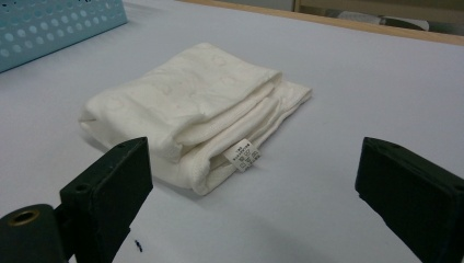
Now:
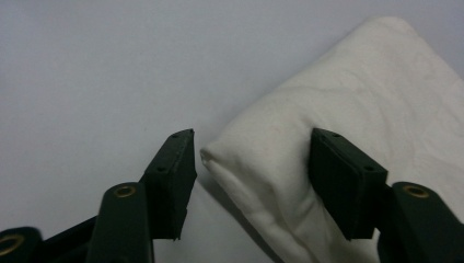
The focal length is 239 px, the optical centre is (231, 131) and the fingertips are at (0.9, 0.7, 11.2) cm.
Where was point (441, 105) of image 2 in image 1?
[226, 74]
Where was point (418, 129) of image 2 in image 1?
[204, 85]
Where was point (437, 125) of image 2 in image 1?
[220, 83]
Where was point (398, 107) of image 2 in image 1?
[188, 77]
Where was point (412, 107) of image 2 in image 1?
[203, 75]
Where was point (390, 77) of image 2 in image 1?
[188, 66]
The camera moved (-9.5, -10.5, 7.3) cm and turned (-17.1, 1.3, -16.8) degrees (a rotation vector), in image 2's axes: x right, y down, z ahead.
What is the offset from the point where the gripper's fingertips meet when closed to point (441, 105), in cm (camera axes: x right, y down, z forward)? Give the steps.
Match in image 1: (226, 74)
Lens distortion: small
Corrected for the turn = (226, 74) rotated by (17.1, -1.3, 16.8) degrees = (250, -8)
Disparity in x = 250 - 441 = -191 px
Pixels from centre = 250 - 231 = 19 px
Depth = (focal length * move right - pixels from centre * move ahead) / disparity = (239 * (-9.5) - 19 * 7.3) / (-191) = (-2270.5 - 138.7) / (-191) = -2409.2 / (-191) = 12.6 cm
Right of the camera = (x - centre x) * depth / focal length = (441 - 231) * 12.6 / 239 = 11.1 cm
Down from the camera = (y - centre y) * depth / focal length = (105 - 131) * 12.6 / 239 = -1.4 cm
From the fingertips = (right, down, depth) - fingertips = (11.1, -1.4, 12.6) - (0.9, 0.7, 11.2) = (10.2, -2.1, 1.4) cm
Would the fingertips close on that exact spot? no
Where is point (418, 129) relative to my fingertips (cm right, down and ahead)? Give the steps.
Match in image 1: (204, 85)
Lens distortion: small
Corrected for the turn = (204, 85) rotated by (17.1, -1.3, 16.8) degrees = (223, -3)
Disparity in x = 223 - 418 = -195 px
Pixels from centre = 223 - 231 = -8 px
Depth = (focal length * move right - pixels from centre * move ahead) / disparity = (239 * (-9.5) - (-8) * 7.3) / (-195) = (-2270.5 - (-58.4)) / (-195) = -2212.1 / (-195) = 11.3 cm
Right of the camera ≈ 9.0 cm
Down from the camera ≈ -0.1 cm
From the fingertips = (right, down, depth) - fingertips = (9.0, -0.1, 11.3) - (0.9, 0.7, 11.2) = (8.1, -0.8, 0.1) cm
Would the fingertips close on that exact spot? no
